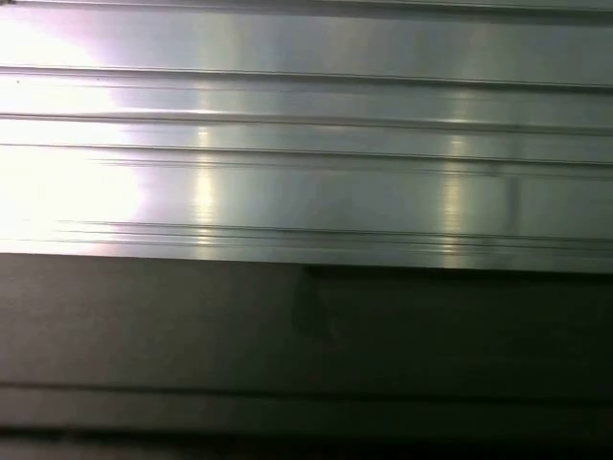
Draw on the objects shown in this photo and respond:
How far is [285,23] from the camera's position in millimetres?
196

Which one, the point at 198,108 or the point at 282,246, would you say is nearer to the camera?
the point at 198,108

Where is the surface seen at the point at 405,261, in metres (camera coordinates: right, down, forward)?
(0.063, 0.016, 0.239)

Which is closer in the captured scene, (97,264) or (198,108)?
(198,108)

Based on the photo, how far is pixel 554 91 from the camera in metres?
0.200

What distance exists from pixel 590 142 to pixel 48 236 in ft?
1.050

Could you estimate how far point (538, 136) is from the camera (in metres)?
0.206

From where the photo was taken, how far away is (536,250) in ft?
0.775

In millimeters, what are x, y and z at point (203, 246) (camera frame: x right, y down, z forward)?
(-63, 7, 236)

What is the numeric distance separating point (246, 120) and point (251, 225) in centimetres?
6.2

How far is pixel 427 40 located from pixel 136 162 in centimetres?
17.2

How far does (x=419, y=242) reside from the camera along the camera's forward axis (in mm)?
232

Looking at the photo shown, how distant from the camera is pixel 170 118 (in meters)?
0.206

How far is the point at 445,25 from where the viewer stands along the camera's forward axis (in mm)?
195

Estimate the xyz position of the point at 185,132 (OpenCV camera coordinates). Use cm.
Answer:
(-6.6, -5.7, 20.8)

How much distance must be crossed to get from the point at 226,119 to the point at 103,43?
75 millimetres

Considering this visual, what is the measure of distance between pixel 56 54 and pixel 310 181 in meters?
0.152

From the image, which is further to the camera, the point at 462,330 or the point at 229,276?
the point at 229,276

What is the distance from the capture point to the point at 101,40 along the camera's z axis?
199mm

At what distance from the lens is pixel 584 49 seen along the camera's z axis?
195 mm

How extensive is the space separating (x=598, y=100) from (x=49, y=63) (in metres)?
0.294
